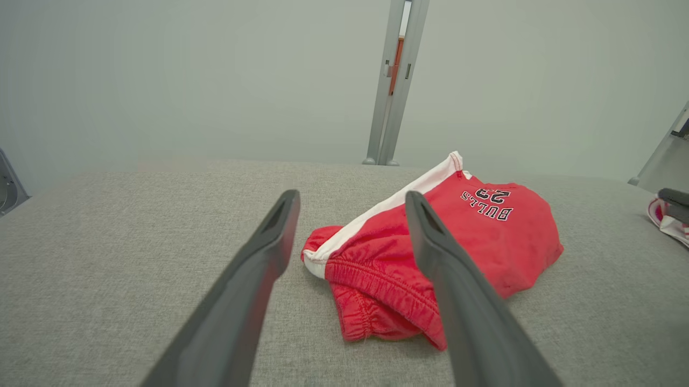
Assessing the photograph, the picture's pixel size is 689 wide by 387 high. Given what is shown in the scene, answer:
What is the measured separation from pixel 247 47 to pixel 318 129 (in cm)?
25.1

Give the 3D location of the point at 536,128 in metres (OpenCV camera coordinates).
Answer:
(0.568, -0.164, 0.760)

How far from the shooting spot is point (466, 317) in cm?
6.1

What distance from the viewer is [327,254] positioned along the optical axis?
19.8cm

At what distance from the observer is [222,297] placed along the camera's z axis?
6.2 cm

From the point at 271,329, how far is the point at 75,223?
244mm

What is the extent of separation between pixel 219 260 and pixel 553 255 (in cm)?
31.9

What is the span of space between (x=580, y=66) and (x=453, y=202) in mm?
706

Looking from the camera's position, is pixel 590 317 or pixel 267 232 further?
pixel 590 317

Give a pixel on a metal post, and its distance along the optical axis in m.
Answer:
(402, 83), 0.659 m

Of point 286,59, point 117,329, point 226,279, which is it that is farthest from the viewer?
point 286,59

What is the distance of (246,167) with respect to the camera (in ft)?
1.261

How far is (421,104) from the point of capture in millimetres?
689

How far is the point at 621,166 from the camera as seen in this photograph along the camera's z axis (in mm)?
866

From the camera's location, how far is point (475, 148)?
77.3 centimetres

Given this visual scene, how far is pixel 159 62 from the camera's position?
583 mm

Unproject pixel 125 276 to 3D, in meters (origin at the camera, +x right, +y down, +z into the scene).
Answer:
(-0.179, 0.076, 0.208)

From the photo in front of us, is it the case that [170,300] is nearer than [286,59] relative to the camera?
Yes

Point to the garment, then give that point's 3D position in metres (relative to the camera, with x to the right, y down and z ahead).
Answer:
(473, 241), at (0.119, 0.053, 0.239)
